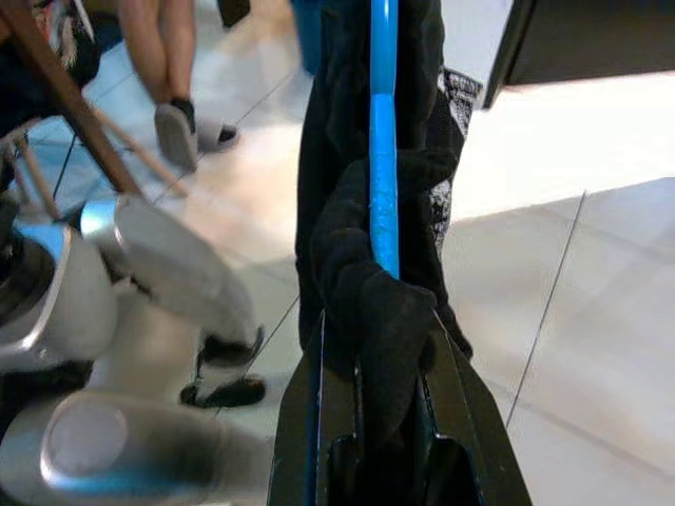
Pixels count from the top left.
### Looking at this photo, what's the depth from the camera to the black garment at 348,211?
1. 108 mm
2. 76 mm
1

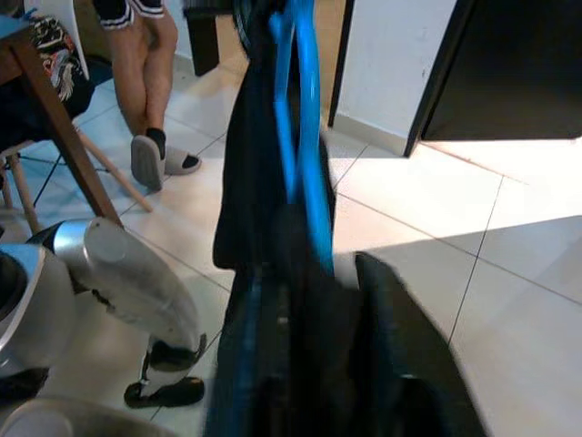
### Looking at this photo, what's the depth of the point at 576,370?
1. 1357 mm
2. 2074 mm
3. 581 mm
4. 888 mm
4

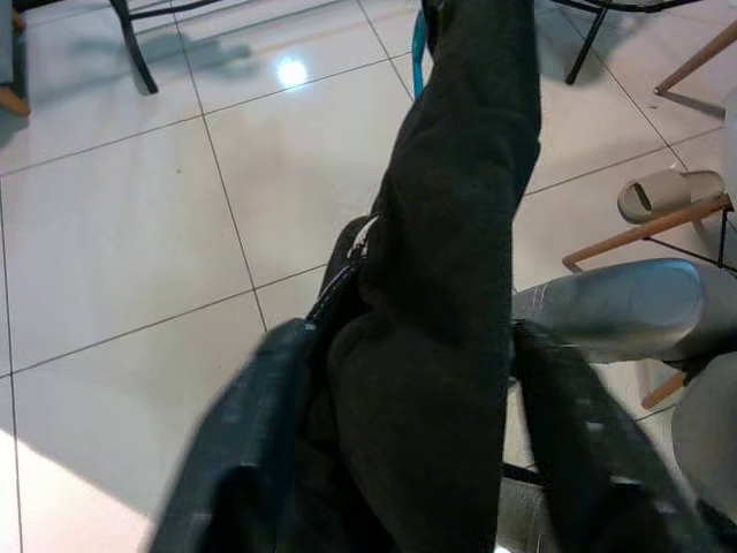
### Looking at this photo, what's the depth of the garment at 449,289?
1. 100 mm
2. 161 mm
1

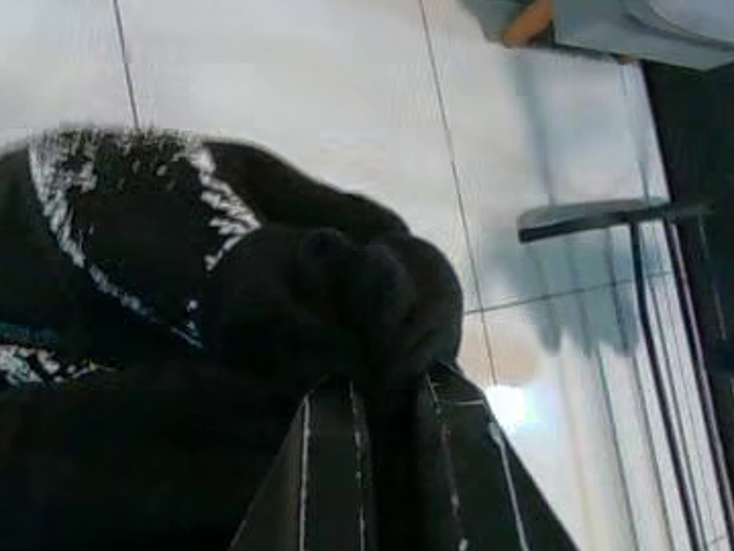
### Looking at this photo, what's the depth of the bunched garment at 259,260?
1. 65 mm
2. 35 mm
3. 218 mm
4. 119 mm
4

